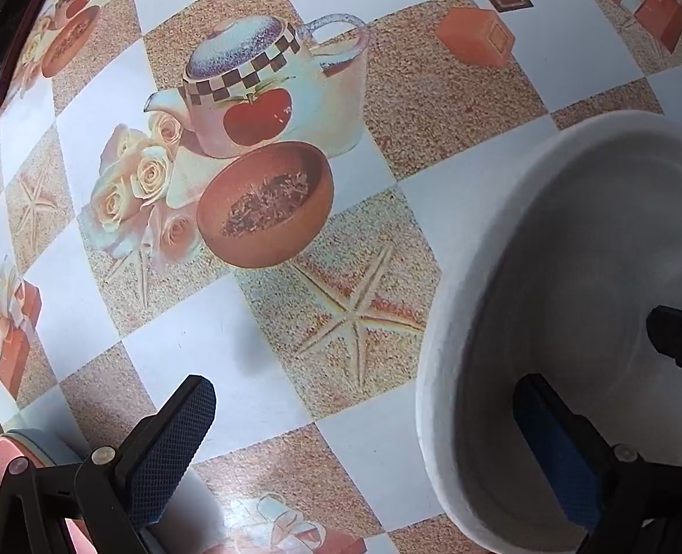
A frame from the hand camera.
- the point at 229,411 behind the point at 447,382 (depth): 2.3 inches
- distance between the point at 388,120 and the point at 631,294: 4.5 inches
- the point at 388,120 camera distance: 4.4 inches
